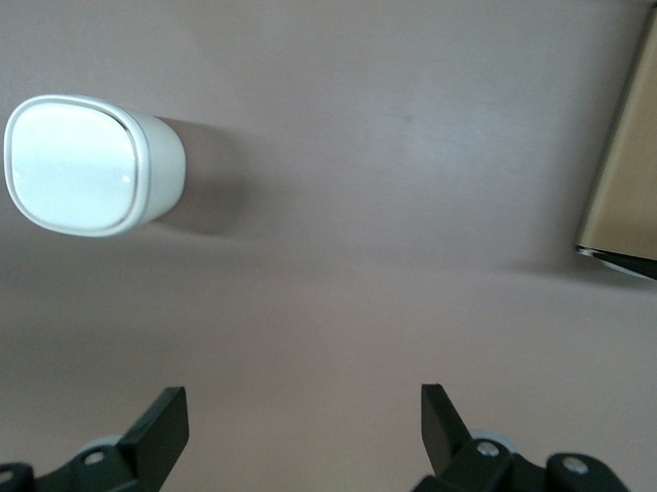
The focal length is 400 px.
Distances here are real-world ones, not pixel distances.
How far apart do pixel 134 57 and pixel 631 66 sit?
592 mm

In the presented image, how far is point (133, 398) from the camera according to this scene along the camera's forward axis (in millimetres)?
570

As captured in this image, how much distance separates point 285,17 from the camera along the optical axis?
453 millimetres

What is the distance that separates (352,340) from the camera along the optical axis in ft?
1.81

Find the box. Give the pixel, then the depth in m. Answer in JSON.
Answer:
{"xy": [621, 174], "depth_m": 0.474}

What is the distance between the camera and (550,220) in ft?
1.69

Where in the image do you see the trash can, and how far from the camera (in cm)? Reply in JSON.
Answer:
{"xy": [87, 164], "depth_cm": 36.4}

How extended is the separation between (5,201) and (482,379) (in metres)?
0.69

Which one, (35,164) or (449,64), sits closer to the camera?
(35,164)

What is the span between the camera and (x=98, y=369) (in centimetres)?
55.9

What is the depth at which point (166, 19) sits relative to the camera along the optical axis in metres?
0.45

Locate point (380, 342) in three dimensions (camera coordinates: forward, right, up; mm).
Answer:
(554, 66, -135)

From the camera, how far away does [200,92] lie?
18.53 inches

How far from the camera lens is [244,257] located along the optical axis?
522 mm

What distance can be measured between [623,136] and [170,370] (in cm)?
66.3

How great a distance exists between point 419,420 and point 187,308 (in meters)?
0.37

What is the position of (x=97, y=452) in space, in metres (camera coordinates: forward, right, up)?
(0.103, -0.062, -0.054)

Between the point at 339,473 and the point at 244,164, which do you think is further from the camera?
the point at 339,473

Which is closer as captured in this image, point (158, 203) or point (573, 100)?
point (158, 203)
